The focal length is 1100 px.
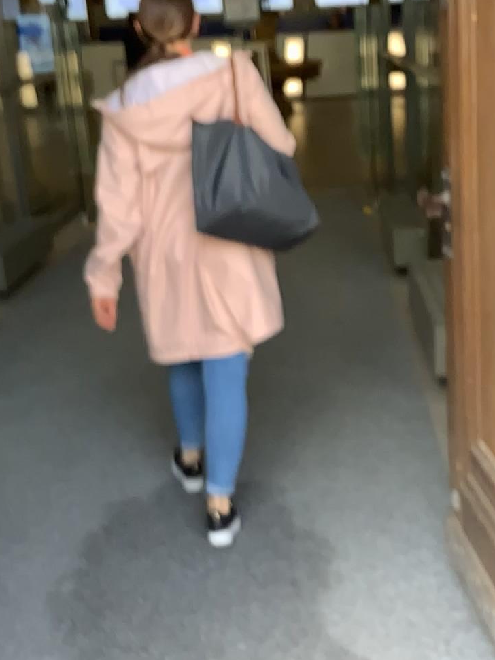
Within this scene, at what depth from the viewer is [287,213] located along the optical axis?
9.44 feet

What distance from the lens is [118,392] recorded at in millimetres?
4682

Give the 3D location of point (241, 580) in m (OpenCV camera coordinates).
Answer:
(-0.02, 0.70, 3.05)

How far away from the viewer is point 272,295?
3076mm

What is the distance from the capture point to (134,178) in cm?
303

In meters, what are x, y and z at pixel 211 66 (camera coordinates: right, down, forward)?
(-0.10, -0.73, 3.03)

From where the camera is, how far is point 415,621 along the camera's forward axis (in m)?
2.78

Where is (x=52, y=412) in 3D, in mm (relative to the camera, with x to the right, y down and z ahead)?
(-789, 337, 4503)

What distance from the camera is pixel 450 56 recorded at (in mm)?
2480

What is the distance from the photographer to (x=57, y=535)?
134 inches

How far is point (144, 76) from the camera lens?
3063mm

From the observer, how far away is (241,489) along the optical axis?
3612 mm
